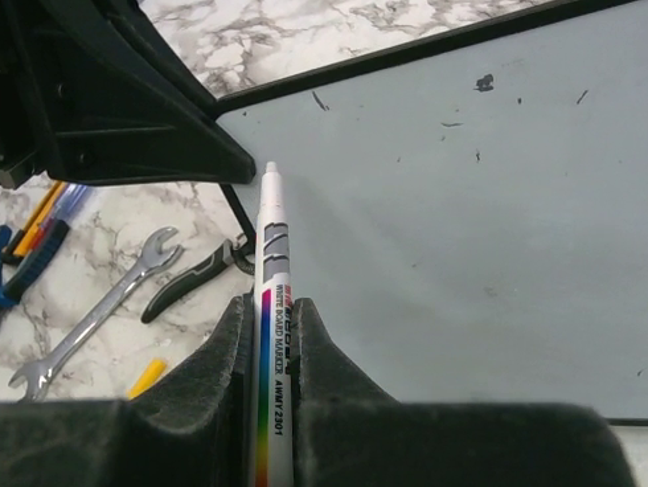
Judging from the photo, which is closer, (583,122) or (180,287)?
(583,122)

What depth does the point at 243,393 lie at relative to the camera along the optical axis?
0.094m

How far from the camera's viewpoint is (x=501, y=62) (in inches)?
6.36

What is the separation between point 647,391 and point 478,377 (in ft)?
0.247

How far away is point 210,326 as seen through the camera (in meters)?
0.423

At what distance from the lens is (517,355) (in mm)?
248

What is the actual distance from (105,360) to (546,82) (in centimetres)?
42.3

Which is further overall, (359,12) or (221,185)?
(359,12)

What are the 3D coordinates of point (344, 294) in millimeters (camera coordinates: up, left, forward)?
(-24, -9, 244)

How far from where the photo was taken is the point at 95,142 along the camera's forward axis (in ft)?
0.697

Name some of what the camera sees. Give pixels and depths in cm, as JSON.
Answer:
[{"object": "white marker", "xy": [270, 252], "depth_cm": 14.9}]

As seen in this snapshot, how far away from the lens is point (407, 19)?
19.77 inches

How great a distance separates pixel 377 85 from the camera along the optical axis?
0.576ft

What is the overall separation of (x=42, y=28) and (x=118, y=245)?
1.207 feet

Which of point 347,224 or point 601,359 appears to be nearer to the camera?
point 347,224

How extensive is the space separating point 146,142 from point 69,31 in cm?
5.0

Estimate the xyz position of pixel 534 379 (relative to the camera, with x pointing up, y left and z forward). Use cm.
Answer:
(-6.6, -10.3, 25.7)

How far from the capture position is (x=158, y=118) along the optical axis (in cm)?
20.2
